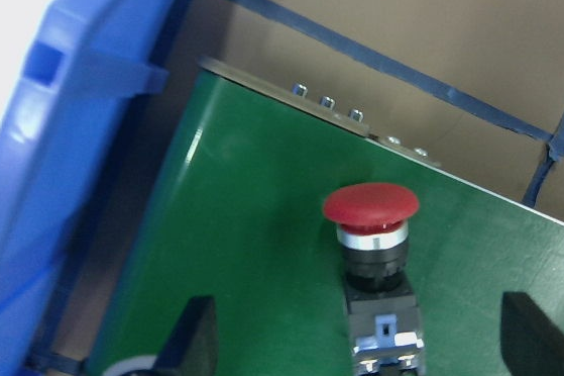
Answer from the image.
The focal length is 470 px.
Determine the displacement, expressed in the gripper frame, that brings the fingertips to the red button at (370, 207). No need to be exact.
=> right 1 centimeter, up 2 centimeters, forward 5 centimeters
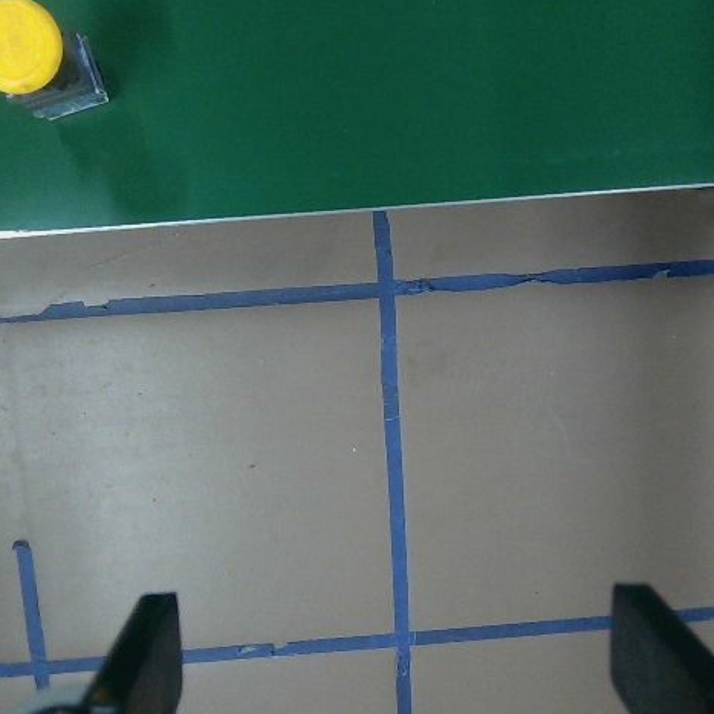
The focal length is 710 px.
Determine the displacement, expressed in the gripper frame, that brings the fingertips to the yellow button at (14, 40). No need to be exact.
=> left 15 centimeters, up 17 centimeters, forward 17 centimeters
